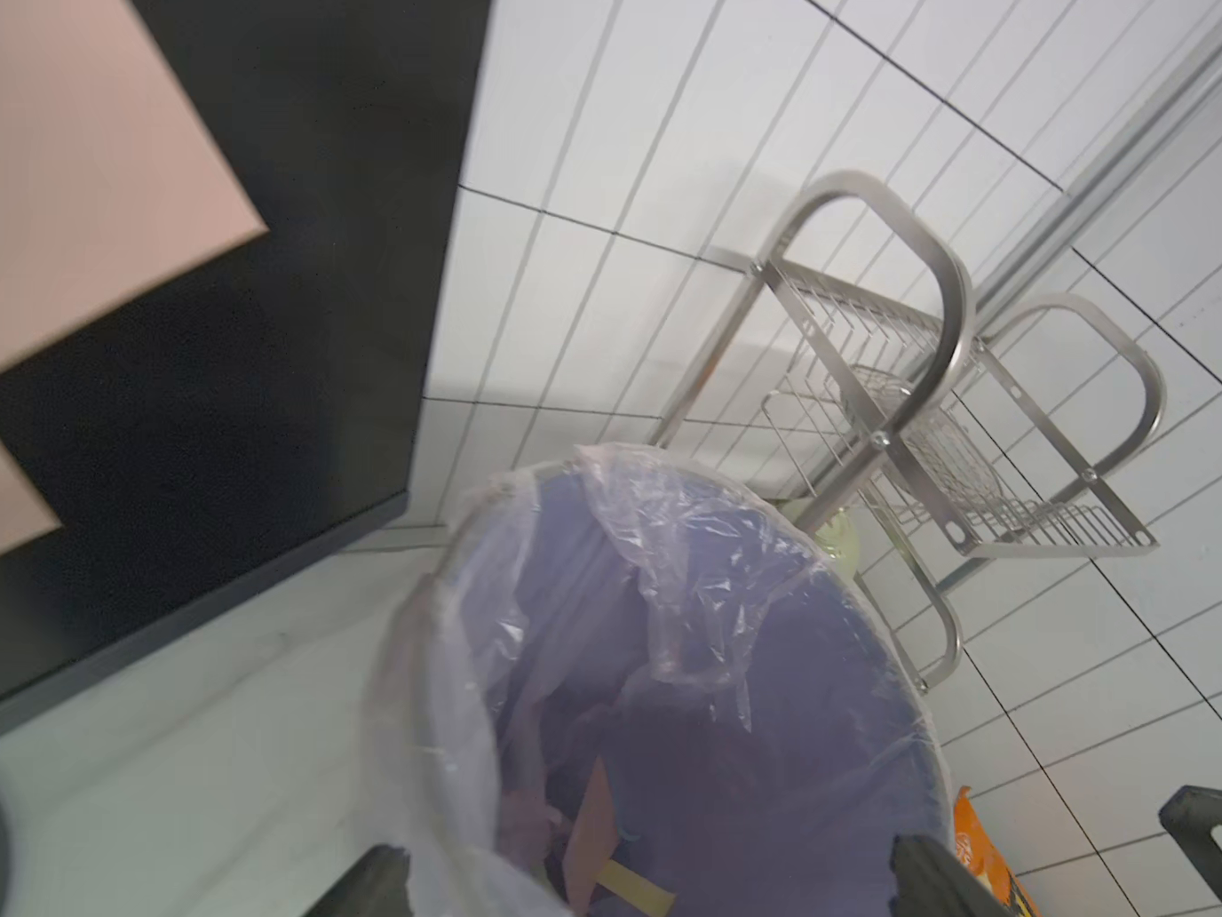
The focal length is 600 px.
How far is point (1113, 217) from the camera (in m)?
0.571
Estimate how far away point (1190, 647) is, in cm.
53.3
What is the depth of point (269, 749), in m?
0.400
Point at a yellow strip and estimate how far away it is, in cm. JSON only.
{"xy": [634, 889], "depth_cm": 38.1}
